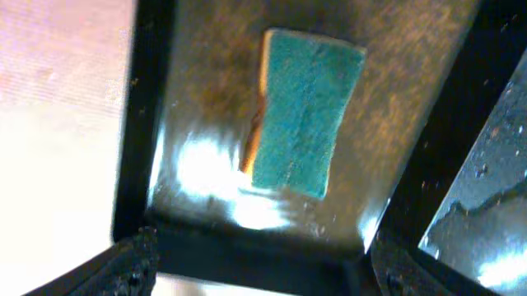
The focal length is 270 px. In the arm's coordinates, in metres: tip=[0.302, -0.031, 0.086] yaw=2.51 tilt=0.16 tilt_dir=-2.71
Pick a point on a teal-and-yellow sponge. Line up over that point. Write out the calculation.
Teal-and-yellow sponge: pixel (305, 116)
Where the gripper would land: (255, 171)
Error right in the picture: about 0.027 m
Error up in the picture: about 0.033 m
Picture right, in the arm's axes = (cos(yaw), sin(yaw)) = (cos(2.51), sin(2.51)) = (-0.807, 0.590)
Picture up, in the arm's axes = (-sin(yaw), cos(yaw)) = (-0.590, -0.807)
Move = error right * picture right + error up * picture up = 0.027 * (-0.807, 0.590) + 0.033 * (-0.590, -0.807) = (-0.041, -0.011) m
New position = tip + move = (0.302, -0.031) + (-0.041, -0.011) = (0.261, -0.042) m
Length of the move = sqrt((-0.041)^2 + (-0.011)^2) = 0.042 m
Lined up before the move (within 0.02 m)? 0.042 >= 0.02, so no
